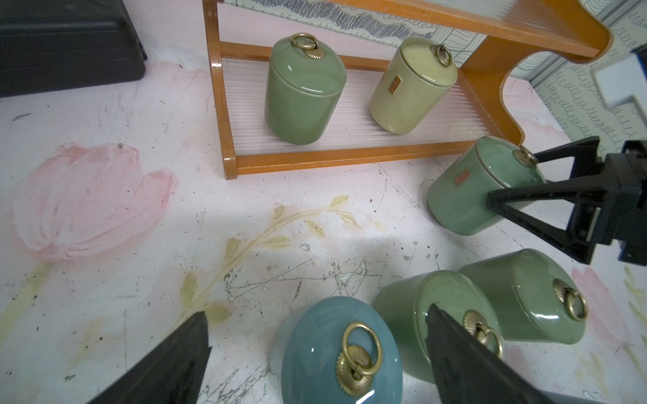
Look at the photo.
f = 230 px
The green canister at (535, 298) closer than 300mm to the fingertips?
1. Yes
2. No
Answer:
1
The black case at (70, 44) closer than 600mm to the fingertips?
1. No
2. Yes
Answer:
2
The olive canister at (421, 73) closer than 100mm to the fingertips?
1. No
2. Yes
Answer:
1
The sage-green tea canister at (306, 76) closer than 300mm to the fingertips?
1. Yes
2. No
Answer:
1
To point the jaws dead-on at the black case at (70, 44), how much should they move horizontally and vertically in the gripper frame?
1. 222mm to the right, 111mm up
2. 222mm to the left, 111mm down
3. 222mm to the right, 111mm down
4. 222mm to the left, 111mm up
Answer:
4
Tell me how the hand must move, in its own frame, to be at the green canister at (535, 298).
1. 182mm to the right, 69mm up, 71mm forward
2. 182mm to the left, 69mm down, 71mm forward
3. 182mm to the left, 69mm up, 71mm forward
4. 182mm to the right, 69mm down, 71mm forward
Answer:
4
